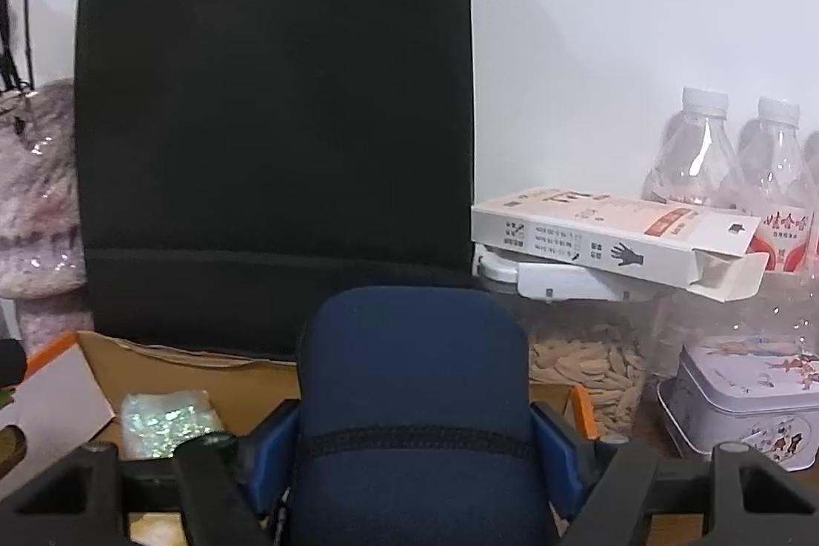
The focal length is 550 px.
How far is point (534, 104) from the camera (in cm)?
36.5
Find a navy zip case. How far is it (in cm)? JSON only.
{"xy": [412, 406], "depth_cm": 12.4}
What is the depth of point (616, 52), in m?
0.343
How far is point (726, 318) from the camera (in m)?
0.341
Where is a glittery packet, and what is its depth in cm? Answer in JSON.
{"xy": [168, 415], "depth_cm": 27.2}
